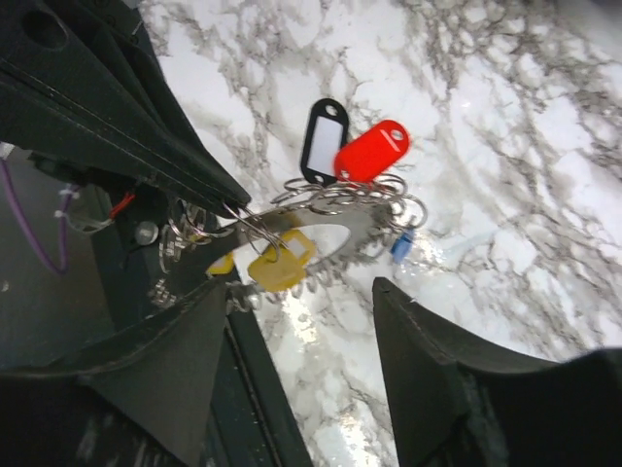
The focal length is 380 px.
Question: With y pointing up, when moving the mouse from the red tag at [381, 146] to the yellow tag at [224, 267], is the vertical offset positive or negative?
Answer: negative

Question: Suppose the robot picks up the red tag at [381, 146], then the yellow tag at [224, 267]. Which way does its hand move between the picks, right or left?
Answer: left

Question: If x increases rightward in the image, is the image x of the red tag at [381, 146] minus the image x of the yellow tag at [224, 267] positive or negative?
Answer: positive

